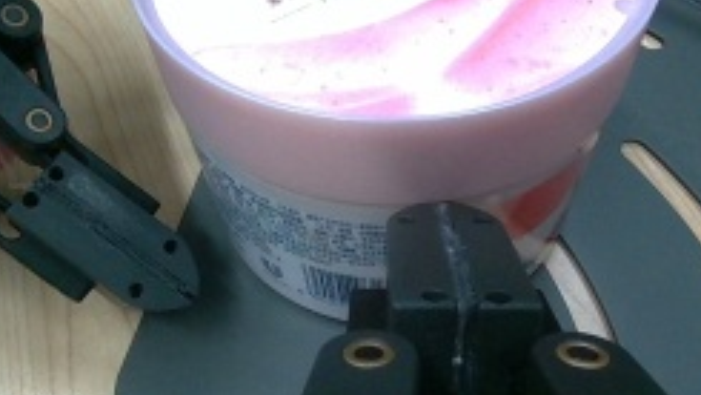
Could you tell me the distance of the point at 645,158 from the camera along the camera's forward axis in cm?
17.0

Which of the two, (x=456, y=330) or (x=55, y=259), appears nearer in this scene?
(x=456, y=330)

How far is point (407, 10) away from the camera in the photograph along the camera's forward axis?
10.5 centimetres

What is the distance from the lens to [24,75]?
126 mm

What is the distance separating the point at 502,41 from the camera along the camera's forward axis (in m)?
0.10

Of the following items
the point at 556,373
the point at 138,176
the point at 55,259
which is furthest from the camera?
the point at 138,176

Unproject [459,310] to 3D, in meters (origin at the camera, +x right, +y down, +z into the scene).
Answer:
(0.013, 0.014, 0.074)

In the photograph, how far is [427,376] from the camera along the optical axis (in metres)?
0.08

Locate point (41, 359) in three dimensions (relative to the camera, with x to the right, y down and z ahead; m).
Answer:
(-0.072, 0.038, 0.146)

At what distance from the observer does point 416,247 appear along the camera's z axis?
0.278 ft

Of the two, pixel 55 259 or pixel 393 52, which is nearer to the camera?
pixel 393 52

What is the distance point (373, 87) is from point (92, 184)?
71 millimetres

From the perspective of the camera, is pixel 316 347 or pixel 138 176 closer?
pixel 316 347

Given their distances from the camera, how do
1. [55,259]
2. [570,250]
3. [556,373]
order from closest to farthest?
1. [556,373]
2. [55,259]
3. [570,250]

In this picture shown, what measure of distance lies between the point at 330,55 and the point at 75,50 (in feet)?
0.49

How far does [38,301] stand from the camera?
0.510ft

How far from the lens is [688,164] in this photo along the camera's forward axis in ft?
0.55

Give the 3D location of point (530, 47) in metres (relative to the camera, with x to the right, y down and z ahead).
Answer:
(0.029, -0.024, 0.098)

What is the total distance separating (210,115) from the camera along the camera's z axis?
0.340 feet

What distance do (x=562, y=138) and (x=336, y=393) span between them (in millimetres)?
55

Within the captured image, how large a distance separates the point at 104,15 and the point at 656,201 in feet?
0.63

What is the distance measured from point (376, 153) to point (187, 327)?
7.7cm

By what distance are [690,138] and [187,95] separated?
0.14 meters
